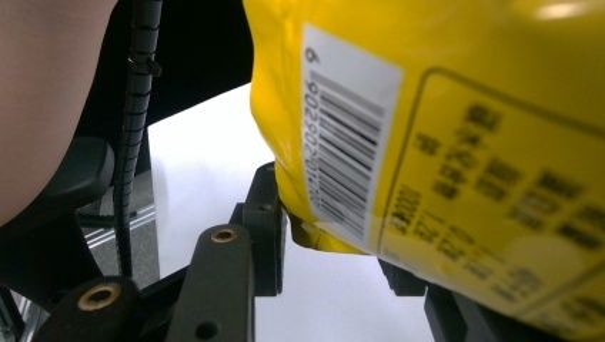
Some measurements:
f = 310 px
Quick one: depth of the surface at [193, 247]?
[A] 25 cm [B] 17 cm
A
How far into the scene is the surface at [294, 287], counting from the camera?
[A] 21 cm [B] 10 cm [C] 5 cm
A
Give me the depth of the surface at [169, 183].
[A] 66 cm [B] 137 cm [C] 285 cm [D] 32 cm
D
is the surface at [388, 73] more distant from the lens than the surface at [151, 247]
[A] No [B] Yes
A
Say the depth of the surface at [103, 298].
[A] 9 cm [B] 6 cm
B
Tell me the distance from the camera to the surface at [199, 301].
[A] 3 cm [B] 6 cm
B
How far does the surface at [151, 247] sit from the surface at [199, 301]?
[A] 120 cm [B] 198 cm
A
